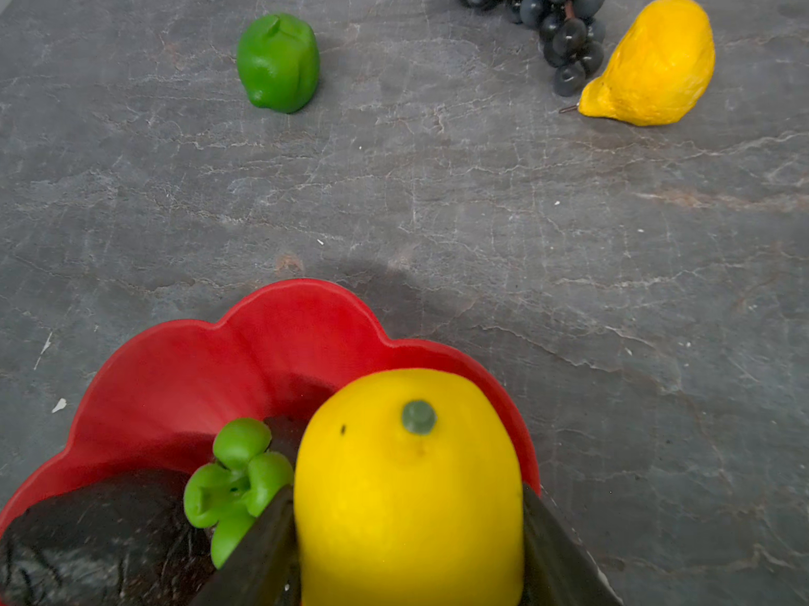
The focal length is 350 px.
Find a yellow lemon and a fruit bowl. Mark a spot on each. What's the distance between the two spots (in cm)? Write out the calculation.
Yellow lemon: pixel (408, 474), depth ~ 6.5 cm
Fruit bowl: pixel (193, 374), depth ~ 18.3 cm
Offset across the image ~ 11.1 cm
Depth offset = 18.3 - 6.5 = 11.8 cm
Straight-line distance = sqrt(offset across the image**2 + depth offset**2) = sqrt(11.1**2 + 11.8**2) = 16.2 cm
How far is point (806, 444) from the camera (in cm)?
15.6
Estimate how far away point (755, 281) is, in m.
0.179
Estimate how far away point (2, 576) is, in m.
0.131
